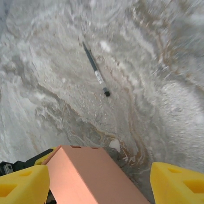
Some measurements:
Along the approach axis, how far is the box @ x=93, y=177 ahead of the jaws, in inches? 2.4 in
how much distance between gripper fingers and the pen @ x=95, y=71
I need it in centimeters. 24.6 cm
